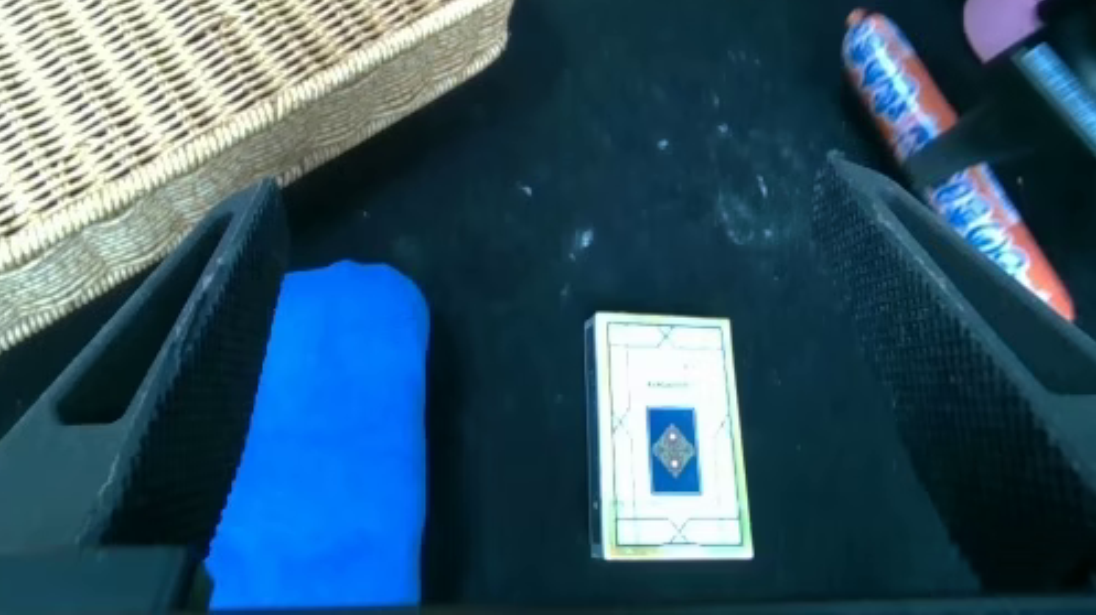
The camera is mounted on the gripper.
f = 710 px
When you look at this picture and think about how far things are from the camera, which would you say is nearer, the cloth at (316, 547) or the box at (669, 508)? cloth
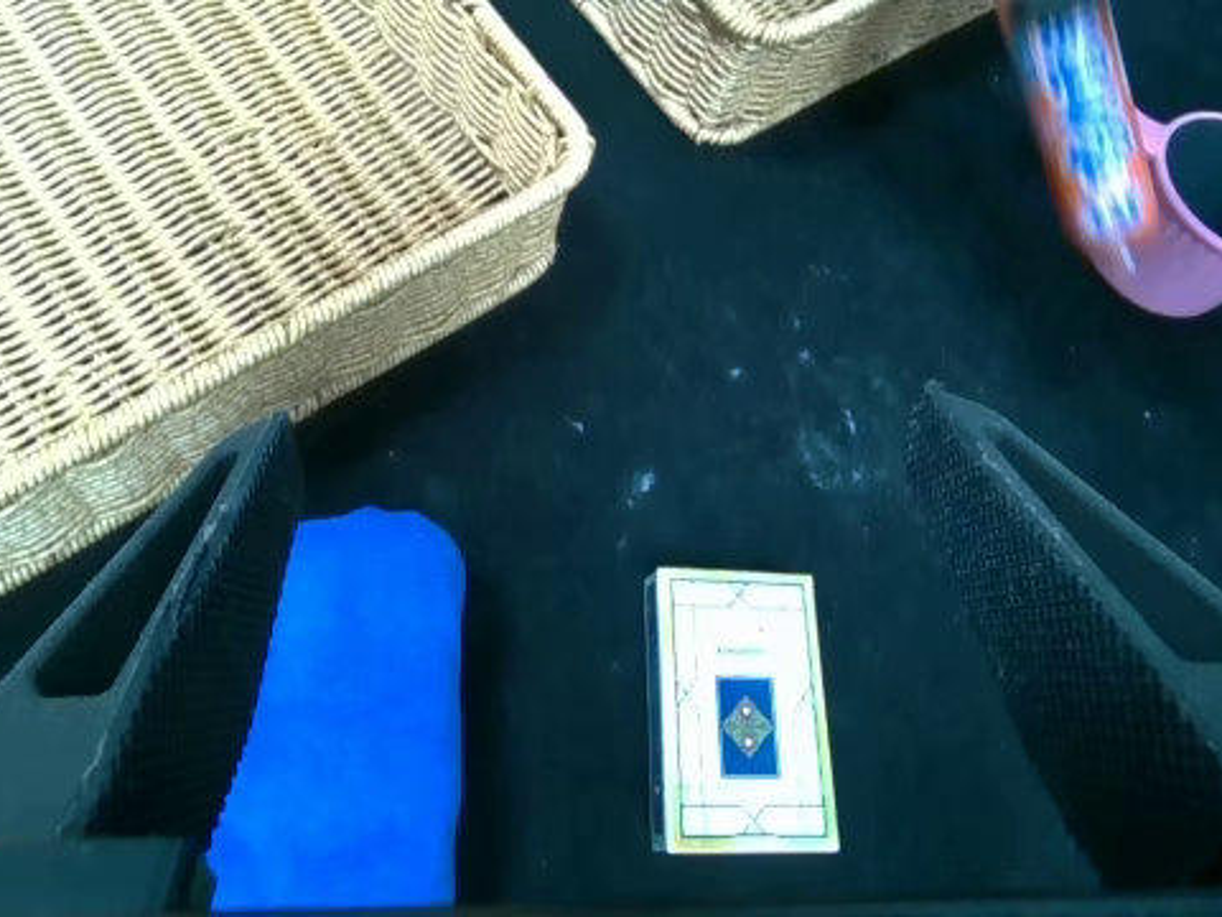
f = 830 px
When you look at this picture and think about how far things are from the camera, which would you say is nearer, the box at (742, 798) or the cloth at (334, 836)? cloth
